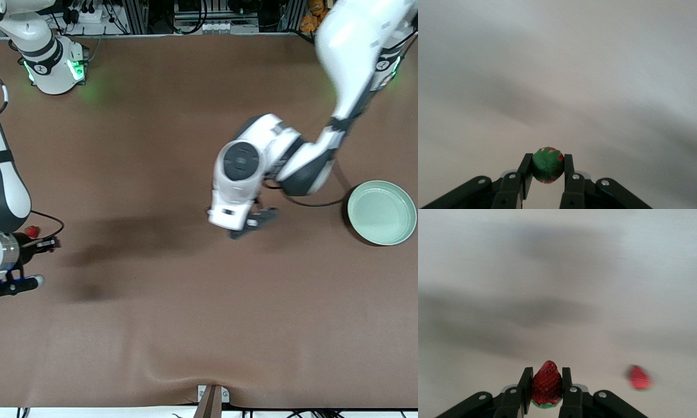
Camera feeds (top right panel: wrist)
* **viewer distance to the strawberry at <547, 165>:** 14.0 cm
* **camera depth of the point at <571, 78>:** 24.8 cm
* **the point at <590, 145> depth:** 27.2 cm
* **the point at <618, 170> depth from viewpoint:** 28.0 cm
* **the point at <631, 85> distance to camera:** 24.5 cm
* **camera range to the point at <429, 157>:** 29.9 cm
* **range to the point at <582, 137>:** 27.0 cm
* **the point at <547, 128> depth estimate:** 27.0 cm
